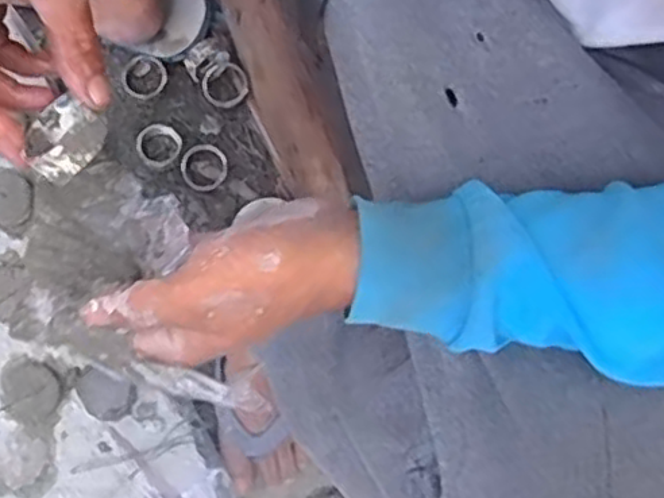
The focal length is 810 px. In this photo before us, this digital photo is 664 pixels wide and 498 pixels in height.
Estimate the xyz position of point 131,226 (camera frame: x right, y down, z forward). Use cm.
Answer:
(-10.2, -1.2, 39.9)

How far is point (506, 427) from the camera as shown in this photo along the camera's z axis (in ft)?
1.255

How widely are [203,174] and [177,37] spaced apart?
5.26 inches

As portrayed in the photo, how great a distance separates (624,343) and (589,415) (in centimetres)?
4.0

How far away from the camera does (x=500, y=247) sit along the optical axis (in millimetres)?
340

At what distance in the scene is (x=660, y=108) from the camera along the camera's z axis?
46.9 centimetres

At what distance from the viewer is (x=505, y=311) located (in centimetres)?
35.1

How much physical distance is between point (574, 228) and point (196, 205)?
45.1cm

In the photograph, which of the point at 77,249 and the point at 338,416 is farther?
the point at 338,416

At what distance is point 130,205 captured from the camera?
40.5 centimetres

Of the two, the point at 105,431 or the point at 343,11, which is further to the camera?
the point at 105,431

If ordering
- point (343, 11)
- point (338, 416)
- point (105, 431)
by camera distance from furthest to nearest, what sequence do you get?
point (105, 431), point (338, 416), point (343, 11)

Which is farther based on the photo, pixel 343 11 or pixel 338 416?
pixel 338 416

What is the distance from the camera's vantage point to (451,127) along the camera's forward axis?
419 millimetres

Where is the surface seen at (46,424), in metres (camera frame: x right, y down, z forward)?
(-0.234, 0.143, 0.647)

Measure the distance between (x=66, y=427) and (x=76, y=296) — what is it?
0.323 m

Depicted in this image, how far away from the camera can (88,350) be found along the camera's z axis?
0.377 metres

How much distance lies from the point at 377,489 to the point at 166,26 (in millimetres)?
457

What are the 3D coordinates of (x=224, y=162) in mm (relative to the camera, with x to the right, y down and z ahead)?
(-102, -82, 750)

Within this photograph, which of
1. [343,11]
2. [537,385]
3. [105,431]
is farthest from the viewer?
[105,431]

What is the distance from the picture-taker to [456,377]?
15.98 inches

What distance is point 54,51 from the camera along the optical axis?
1.134 ft

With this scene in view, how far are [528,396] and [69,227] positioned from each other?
232 mm
